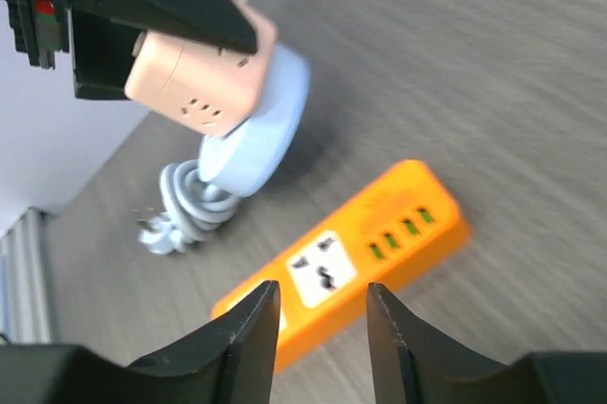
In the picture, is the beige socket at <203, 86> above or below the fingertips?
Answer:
above
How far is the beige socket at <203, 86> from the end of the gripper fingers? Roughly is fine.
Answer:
about 0.12 metres
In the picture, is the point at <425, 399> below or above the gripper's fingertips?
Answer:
below
